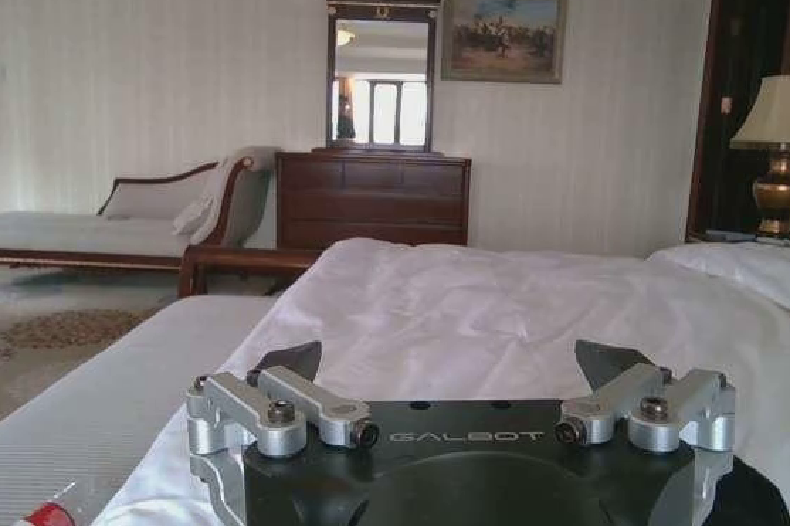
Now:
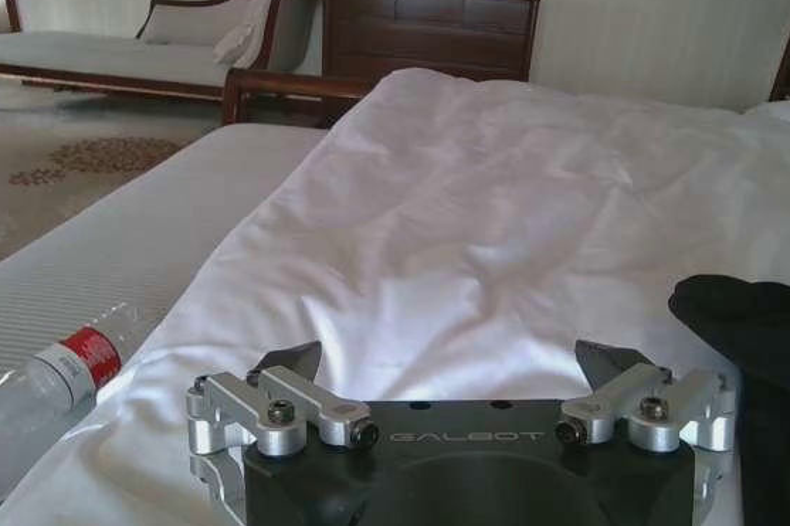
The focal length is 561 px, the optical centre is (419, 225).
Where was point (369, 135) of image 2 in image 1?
[307, 308]
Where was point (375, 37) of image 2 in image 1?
[324, 204]
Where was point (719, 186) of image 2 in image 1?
[602, 332]
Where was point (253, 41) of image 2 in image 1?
[210, 214]
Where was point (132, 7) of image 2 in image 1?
[96, 186]
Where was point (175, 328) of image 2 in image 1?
[135, 488]
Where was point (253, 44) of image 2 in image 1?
[210, 217]
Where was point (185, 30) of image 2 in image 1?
[145, 205]
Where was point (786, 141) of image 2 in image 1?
[669, 285]
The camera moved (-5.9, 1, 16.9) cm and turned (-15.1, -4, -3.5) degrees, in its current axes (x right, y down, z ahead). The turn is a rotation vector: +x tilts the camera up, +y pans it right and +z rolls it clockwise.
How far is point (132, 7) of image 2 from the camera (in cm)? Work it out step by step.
Same point in image 1: (96, 186)
Lens distortion: small
Without the rotation = (96, 186) rotated by (15.1, 4, 3.5) degrees = (137, 16)
Shift in y = 16 − 7 = 9 px, too small to triangulate
Depth by eye ≈ 350.5 cm
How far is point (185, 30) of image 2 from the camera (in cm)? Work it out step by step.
Same point in image 1: (145, 205)
Lens distortion: small
Without the rotation = (145, 205) rotated by (15.1, 4, 3.5) degrees = (186, 39)
Shift in y = 39 − 30 = 9 px, too small to triangulate
Depth by eye ≈ 340.9 cm
